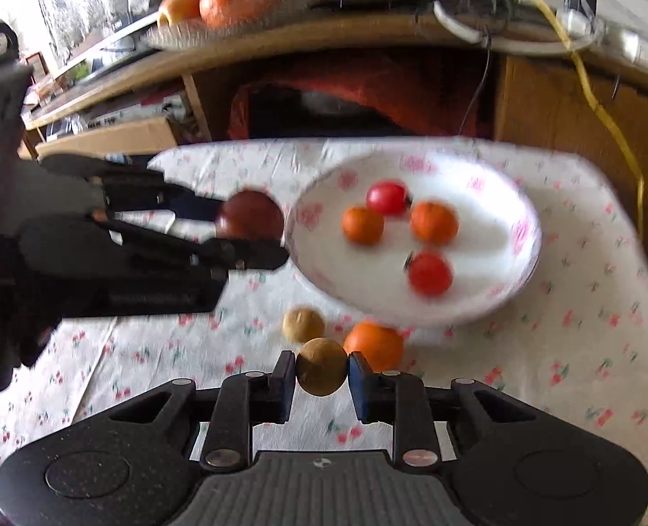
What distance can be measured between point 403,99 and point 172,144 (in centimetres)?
31.9

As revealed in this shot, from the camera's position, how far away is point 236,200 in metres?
0.184

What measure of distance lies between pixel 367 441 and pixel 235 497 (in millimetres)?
136

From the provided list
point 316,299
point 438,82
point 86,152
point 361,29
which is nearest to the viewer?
point 316,299

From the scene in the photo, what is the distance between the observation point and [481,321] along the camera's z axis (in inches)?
7.66

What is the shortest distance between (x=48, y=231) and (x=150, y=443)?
0.293ft

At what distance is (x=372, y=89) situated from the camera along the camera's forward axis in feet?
1.217

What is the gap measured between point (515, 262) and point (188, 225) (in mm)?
277

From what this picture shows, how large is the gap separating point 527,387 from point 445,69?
47.1 centimetres

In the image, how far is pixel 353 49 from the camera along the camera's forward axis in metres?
0.423

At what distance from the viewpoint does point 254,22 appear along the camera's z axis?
0.312m

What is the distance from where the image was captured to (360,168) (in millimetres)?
283

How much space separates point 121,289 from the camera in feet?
0.323

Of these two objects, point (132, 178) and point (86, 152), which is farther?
point (86, 152)

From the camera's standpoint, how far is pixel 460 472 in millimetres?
46

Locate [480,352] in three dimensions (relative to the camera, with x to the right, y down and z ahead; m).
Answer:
(0.094, 0.053, 0.181)

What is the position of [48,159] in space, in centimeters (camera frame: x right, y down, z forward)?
(-14.8, -5.8, 13.0)

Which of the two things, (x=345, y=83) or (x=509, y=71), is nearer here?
(x=509, y=71)

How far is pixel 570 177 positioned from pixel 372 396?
312mm

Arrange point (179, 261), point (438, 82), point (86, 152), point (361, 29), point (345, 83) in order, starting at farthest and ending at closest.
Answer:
point (86, 152) → point (438, 82) → point (345, 83) → point (361, 29) → point (179, 261)

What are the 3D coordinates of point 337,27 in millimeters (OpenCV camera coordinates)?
(13, -242, 283)

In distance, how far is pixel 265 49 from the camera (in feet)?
1.046

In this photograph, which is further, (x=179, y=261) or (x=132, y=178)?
(x=132, y=178)
